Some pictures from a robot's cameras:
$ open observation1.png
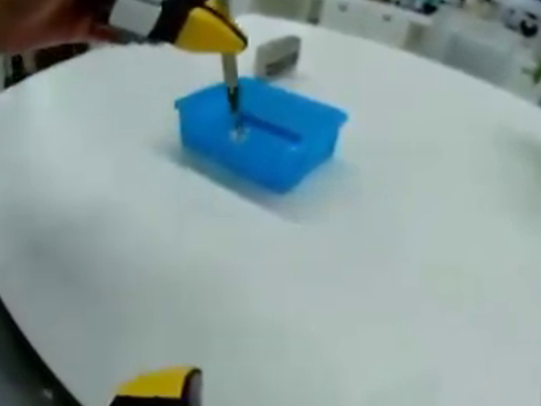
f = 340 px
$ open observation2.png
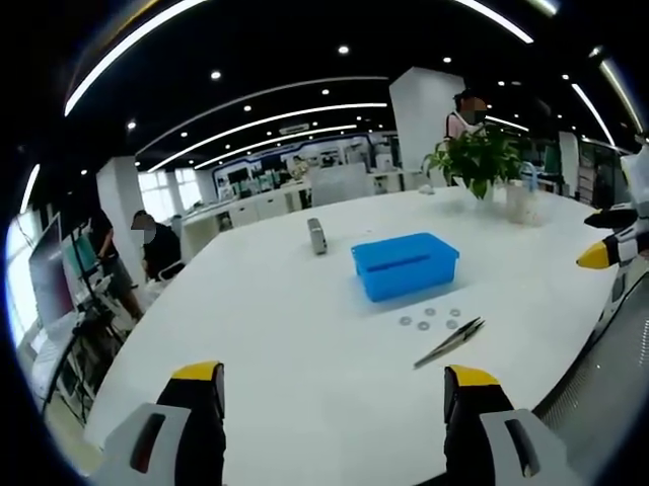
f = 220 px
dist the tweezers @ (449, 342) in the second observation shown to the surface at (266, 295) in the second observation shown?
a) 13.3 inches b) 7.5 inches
a
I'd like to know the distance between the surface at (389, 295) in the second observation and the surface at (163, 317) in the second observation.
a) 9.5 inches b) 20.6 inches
b
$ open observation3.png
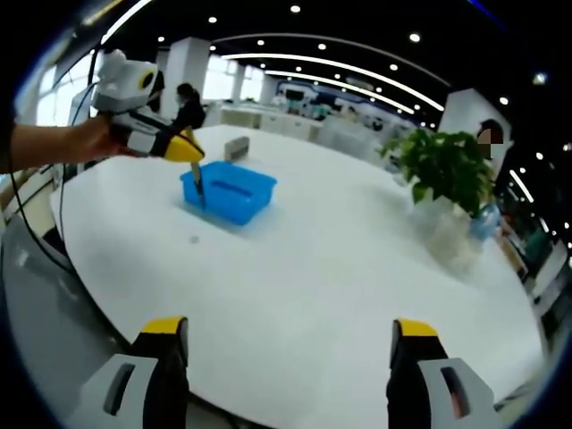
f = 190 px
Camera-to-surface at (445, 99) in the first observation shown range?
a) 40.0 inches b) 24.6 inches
b
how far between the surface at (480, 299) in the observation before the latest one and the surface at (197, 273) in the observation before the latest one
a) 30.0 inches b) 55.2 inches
a
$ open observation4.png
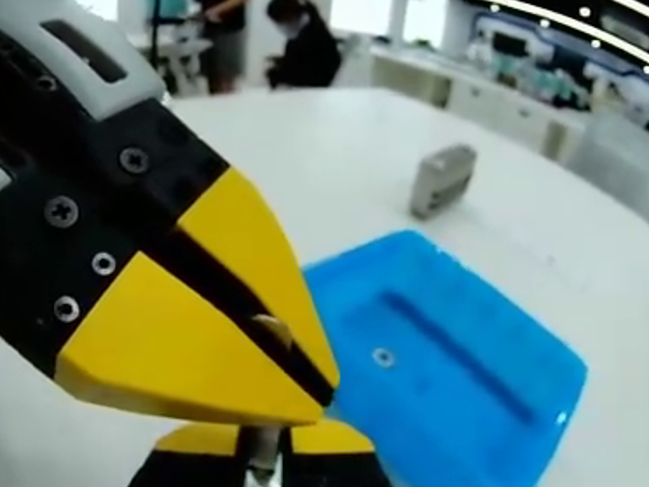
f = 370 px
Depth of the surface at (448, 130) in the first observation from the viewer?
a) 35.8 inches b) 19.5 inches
b
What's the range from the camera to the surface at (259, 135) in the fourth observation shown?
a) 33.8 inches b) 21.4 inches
b
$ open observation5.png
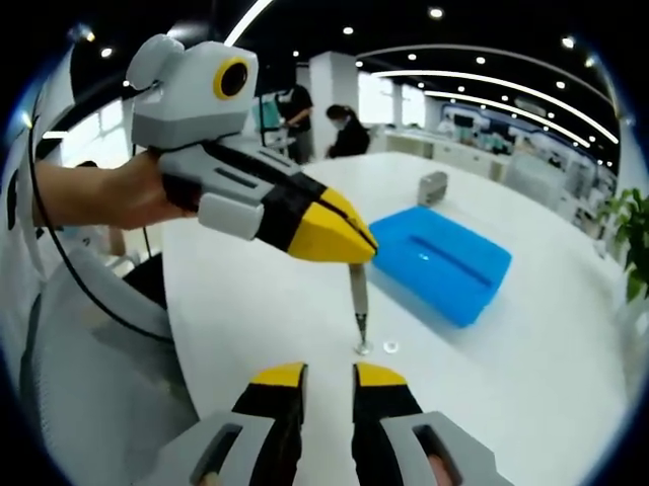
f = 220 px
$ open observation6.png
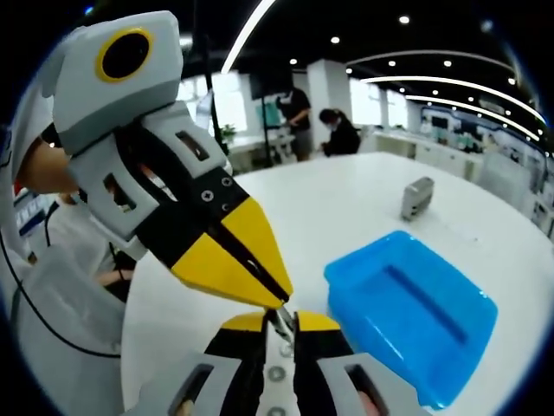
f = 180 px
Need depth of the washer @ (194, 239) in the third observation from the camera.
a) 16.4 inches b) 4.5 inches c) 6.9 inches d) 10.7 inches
d
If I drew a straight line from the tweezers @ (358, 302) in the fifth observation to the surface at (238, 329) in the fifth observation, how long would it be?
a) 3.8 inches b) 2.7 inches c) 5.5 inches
c
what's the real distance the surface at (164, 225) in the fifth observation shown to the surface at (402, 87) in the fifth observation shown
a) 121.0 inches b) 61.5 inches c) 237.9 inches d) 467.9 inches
c
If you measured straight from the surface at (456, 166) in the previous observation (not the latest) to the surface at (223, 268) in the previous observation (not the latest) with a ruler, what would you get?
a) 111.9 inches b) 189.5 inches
a
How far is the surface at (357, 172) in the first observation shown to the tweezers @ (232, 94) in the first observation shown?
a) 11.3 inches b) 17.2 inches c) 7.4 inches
c
